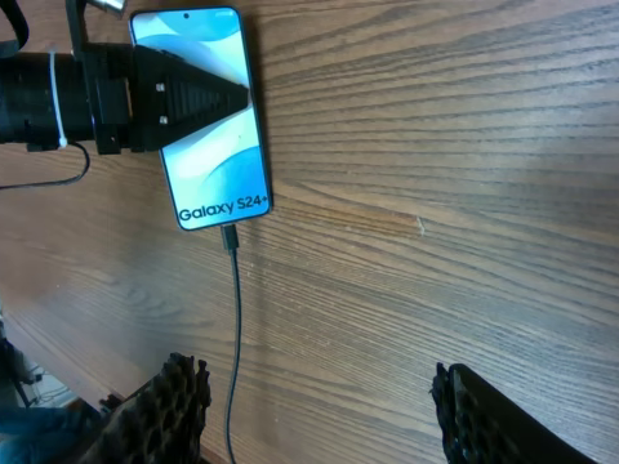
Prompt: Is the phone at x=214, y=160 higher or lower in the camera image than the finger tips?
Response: In the camera image, the phone at x=214, y=160 appears higher than the finger tips.

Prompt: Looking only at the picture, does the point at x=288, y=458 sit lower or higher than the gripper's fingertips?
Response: The point at x=288, y=458 is lower in the picture.

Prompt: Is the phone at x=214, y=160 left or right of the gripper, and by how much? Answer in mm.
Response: 92 mm left to line up with the phone at x=214, y=160.

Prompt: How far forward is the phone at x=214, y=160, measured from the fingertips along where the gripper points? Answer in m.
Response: 0.247 m forward.

